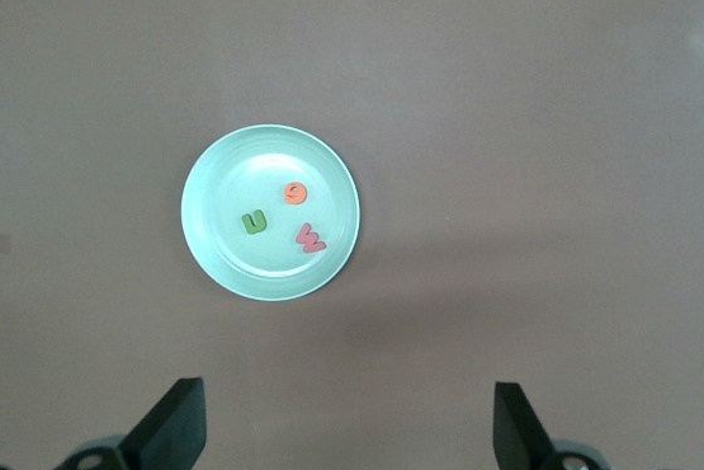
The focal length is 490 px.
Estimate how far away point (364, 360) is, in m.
0.595
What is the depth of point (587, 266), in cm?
58.9
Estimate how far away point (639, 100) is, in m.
0.568
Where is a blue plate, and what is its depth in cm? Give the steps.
Position in the image: (269, 207)
Edges: (182, 212), (359, 212)
Apparent span = 359 - 182 = 177 px
True span ≈ 19.8 cm
Distance = focal length * true span / apparent span = 490 * 19.8 / 177 = 54.8 cm
